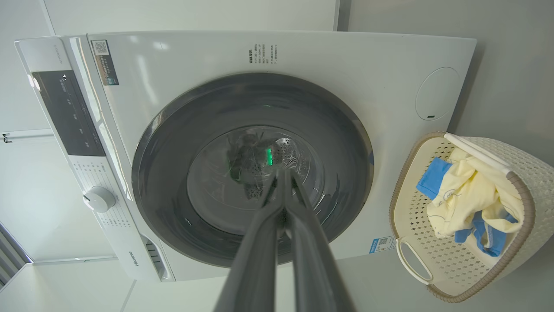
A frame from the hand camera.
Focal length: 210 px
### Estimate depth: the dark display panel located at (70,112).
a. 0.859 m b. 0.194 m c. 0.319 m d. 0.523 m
c

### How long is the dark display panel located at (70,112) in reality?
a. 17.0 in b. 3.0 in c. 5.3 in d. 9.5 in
c

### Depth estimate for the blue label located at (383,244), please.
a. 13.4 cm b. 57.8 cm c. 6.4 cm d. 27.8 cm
b

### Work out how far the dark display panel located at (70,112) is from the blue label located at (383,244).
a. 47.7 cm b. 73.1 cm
b

